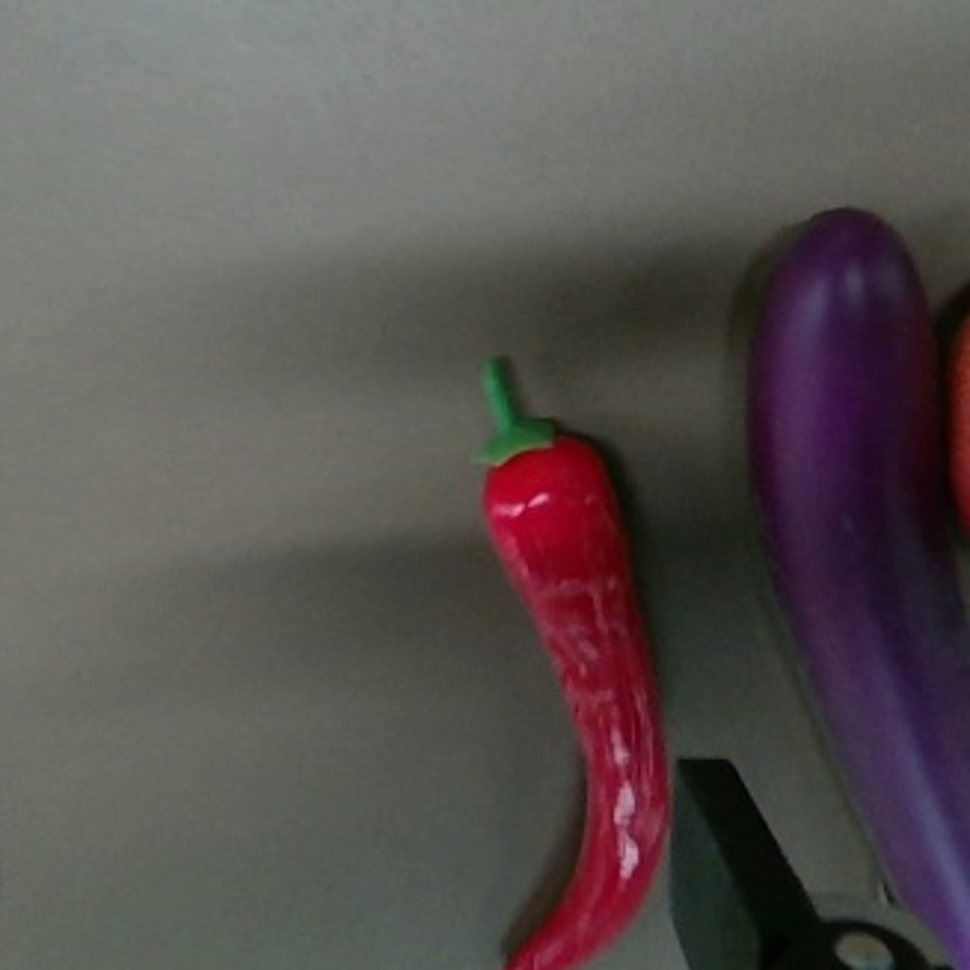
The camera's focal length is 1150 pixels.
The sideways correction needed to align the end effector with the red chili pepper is 0.04 m to the right.
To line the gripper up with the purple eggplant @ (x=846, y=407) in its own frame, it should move 0.10 m to the right and 0.04 m up.
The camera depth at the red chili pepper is 0.26 m.
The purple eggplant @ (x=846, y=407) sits 0.13 m from the gripper's fingertips.
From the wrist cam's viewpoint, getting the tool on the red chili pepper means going up.
